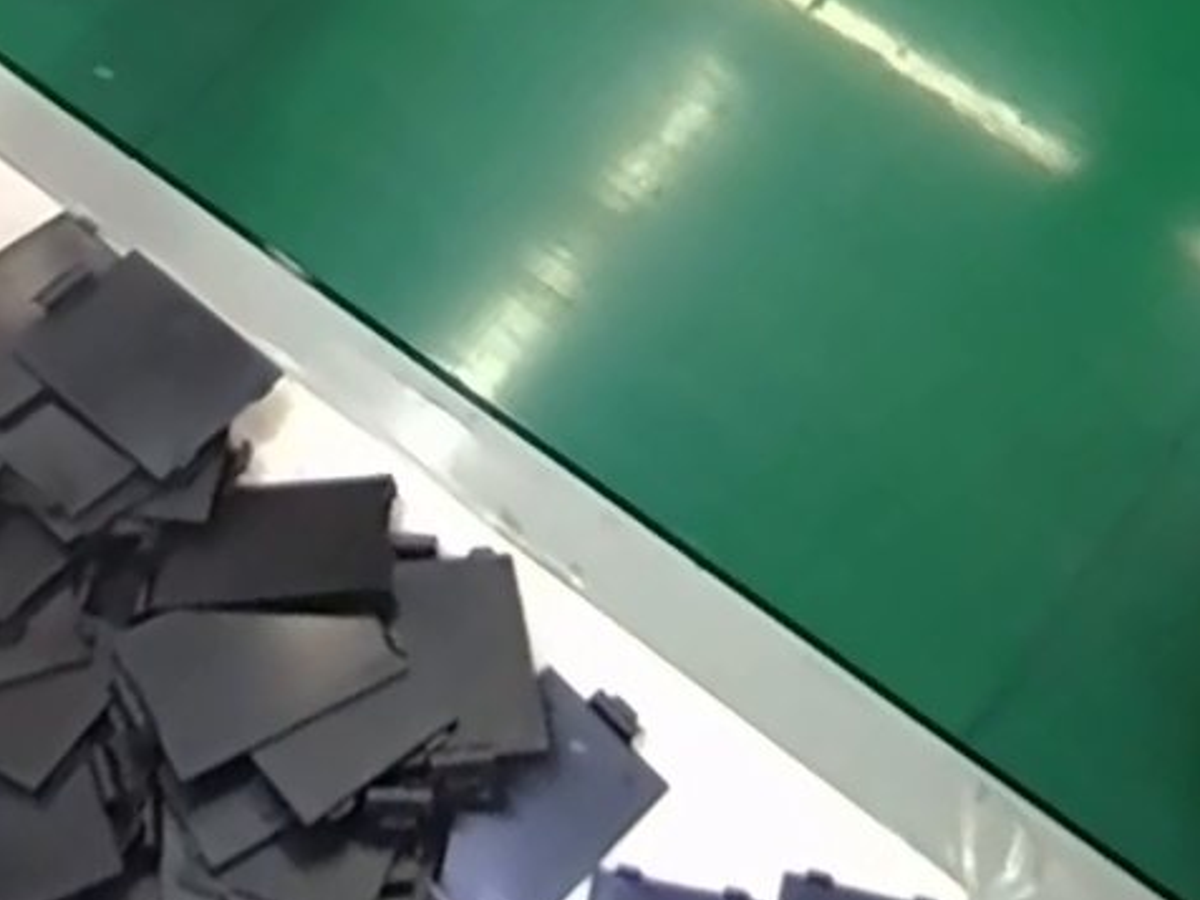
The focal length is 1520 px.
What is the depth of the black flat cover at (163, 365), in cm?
42.1
